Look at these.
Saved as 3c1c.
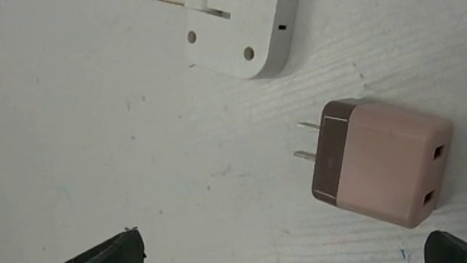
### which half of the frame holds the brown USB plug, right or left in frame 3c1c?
right

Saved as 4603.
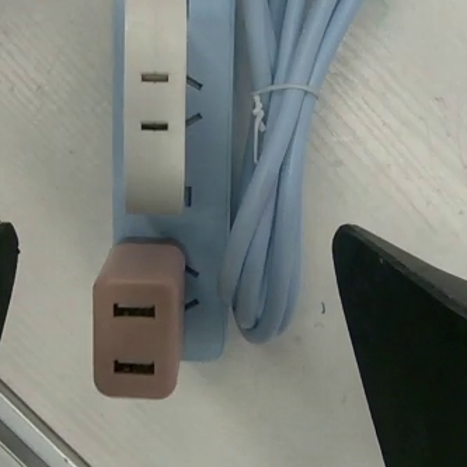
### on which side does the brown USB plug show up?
left

